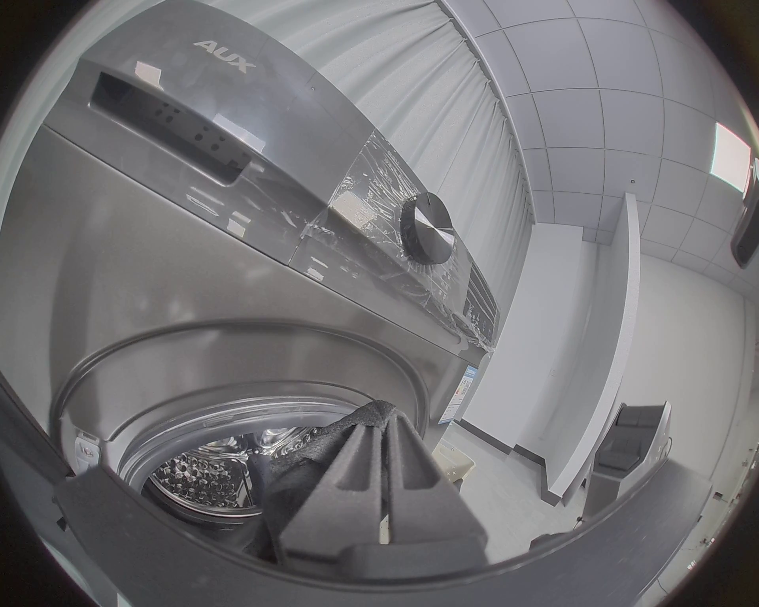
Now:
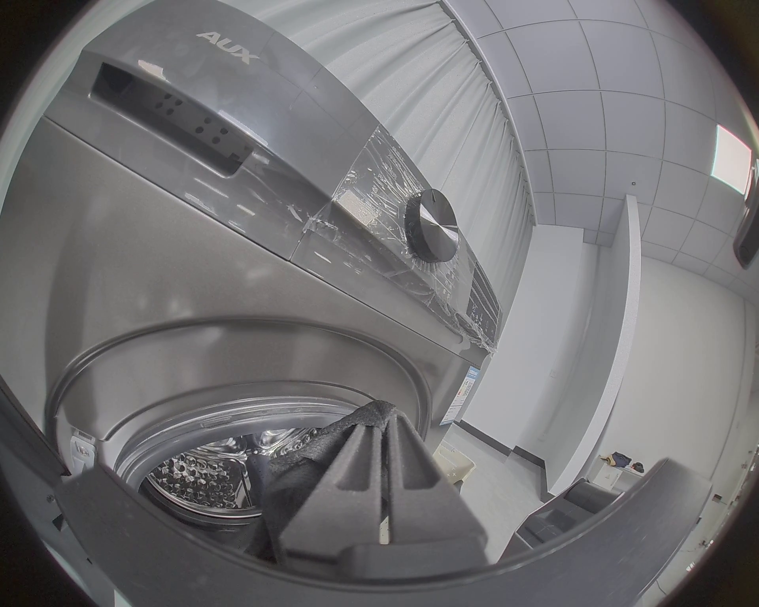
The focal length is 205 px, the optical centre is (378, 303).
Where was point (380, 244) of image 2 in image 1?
[376, 248]
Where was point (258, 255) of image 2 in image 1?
[257, 260]
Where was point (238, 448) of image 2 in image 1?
[239, 448]
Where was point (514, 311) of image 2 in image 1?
[513, 310]
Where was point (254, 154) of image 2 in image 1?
[251, 163]
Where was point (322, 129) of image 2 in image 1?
[318, 135]
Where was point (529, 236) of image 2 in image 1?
[529, 235]
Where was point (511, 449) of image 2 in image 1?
[512, 448]
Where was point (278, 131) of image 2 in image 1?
[274, 139]
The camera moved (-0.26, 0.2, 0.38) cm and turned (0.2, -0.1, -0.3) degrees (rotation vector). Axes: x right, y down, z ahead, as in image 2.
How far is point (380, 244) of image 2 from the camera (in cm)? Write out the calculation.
In image 1: (376, 248)
Lens distortion: small
With the camera's turn undone = (376, 248) rotated by (-0.2, 0.1, 0.3) degrees = (377, 249)
Parallax in y = 249 - 244 = 5 px, too small to triangulate
Depth: about 14.0 cm
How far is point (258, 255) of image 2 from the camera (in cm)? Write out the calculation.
In image 1: (257, 260)
Lens distortion: too large to triangulate
Depth: about 10.1 cm
